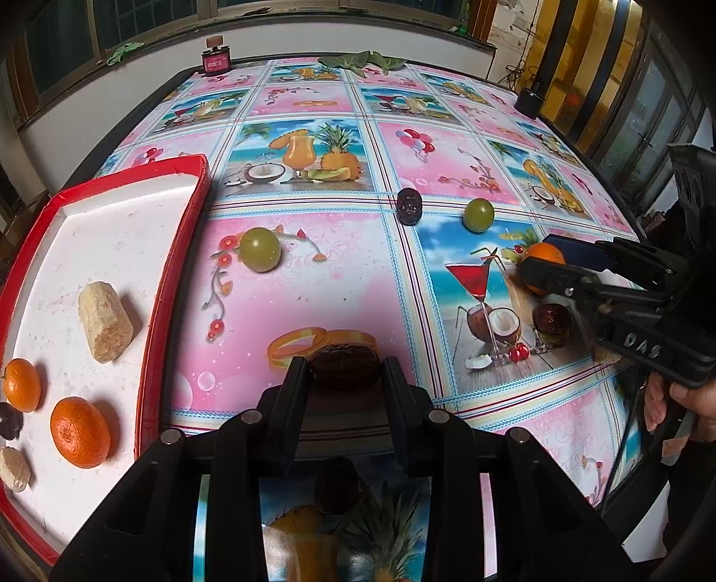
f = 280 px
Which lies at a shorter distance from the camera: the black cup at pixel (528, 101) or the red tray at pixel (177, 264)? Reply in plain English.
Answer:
Going with the red tray.
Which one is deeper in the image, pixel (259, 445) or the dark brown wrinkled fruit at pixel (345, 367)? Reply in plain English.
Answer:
Farther: the dark brown wrinkled fruit at pixel (345, 367)
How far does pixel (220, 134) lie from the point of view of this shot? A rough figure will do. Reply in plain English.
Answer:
I'd estimate 24 cm.
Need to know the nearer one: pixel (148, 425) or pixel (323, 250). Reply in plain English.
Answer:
Pretty sure it's pixel (148, 425).
